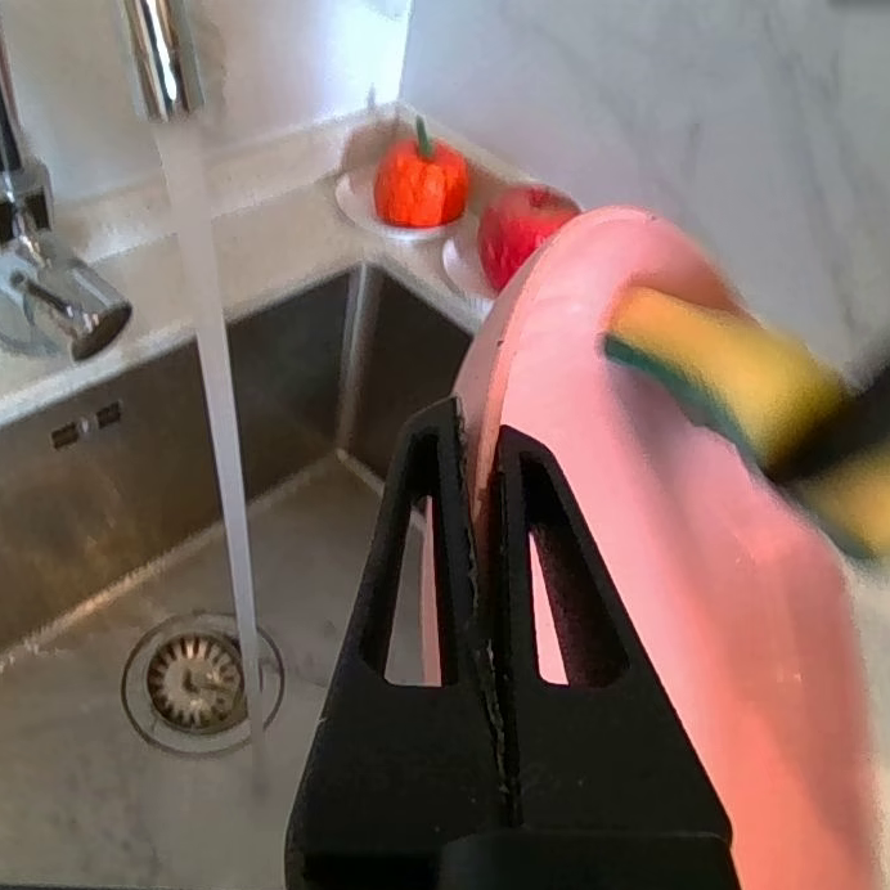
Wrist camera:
Prompt: With the plate at [354, 190] as the reference, is the chrome tap to its left or right in the image?
[A] right [B] left
Response: [B]

Prompt: Would a person carrying the apple over to the drain strainer have to move it toward the right or the left side of the photo?
[A] right [B] left
Response: [B]

Prompt: what's the camera-frame offset from the small pumpkin at [422, 184] to the drain strainer at [183, 673] (left/right, up/down, forward/back)?
[A] left by 18.9 cm, then up by 38.1 cm, then forward by 2.1 cm [B] left by 18.9 cm, then down by 38.1 cm, then forward by 2.1 cm [C] right by 18.9 cm, then up by 38.1 cm, then forward by 2.1 cm [D] right by 18.9 cm, then down by 38.1 cm, then forward by 2.1 cm
Response: [B]

